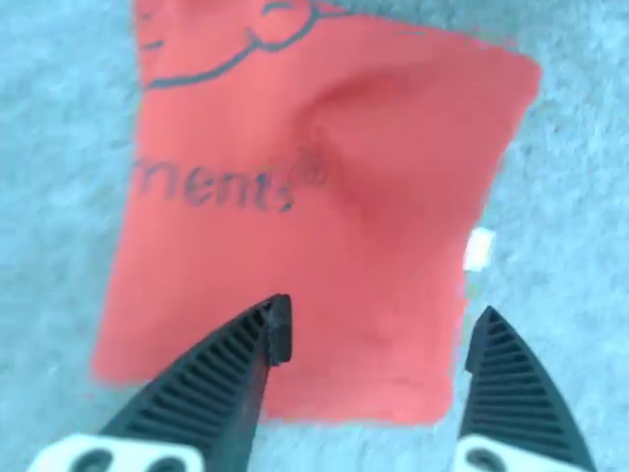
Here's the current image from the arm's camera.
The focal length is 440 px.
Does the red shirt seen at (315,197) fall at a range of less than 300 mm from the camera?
yes

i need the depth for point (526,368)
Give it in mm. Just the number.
98

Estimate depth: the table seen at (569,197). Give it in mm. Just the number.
208

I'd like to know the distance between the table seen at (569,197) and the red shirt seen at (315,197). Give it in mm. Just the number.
121

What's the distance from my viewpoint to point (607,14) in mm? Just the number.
191

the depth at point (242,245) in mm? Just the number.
180

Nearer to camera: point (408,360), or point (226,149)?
point (226,149)

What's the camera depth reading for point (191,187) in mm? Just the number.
174

